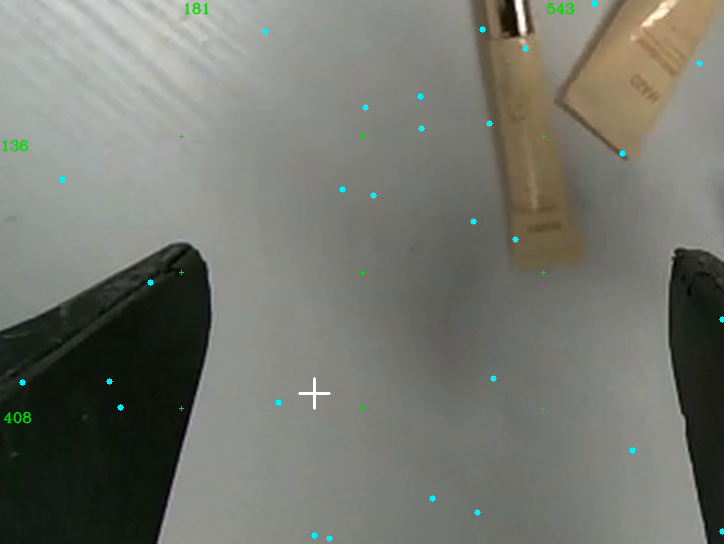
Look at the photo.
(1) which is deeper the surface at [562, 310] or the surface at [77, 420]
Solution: the surface at [562, 310]
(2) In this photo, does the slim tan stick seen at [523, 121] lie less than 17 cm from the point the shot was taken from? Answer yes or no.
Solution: no
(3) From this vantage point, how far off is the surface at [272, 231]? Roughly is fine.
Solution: about 33 cm
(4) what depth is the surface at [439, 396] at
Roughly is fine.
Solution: about 38 cm
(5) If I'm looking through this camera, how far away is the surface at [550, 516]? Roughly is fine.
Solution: about 43 cm
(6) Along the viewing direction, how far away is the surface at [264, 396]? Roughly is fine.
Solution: about 34 cm
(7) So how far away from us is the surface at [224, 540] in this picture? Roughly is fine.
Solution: about 34 cm
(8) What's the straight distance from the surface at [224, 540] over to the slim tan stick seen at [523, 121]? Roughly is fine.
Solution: about 19 cm
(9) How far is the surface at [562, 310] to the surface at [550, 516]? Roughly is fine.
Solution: about 10 cm
